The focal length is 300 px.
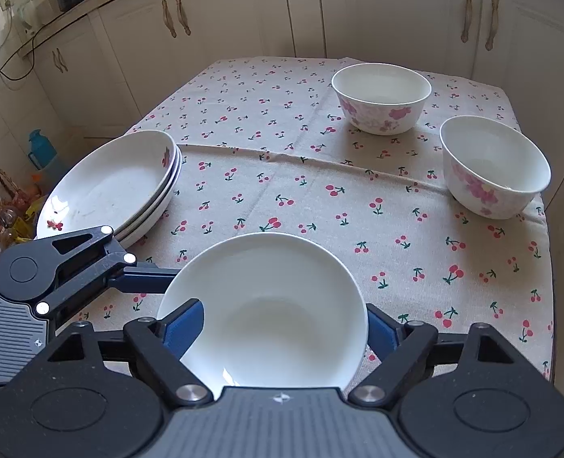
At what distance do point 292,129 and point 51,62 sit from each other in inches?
61.22

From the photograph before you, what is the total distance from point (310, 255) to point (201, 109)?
1.144 feet

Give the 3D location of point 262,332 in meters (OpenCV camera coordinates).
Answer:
(-0.010, 0.054, 0.150)

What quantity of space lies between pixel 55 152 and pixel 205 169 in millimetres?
1555

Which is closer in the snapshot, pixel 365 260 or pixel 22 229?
pixel 365 260

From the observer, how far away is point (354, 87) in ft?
1.061

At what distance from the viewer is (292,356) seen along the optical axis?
14.0 cm

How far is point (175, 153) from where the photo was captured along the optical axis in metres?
0.262

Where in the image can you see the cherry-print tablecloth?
[292, 185]

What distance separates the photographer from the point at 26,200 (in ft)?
3.481

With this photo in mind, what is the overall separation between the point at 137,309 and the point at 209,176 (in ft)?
0.509

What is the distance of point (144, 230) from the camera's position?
24.0 cm

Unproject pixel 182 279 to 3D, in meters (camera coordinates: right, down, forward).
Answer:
(-0.052, 0.026, 0.150)

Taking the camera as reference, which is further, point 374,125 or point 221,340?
point 374,125

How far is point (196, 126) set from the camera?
0.382 meters

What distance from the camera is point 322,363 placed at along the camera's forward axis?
0.127 m

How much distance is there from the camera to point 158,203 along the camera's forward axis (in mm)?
239

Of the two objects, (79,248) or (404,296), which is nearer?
(79,248)
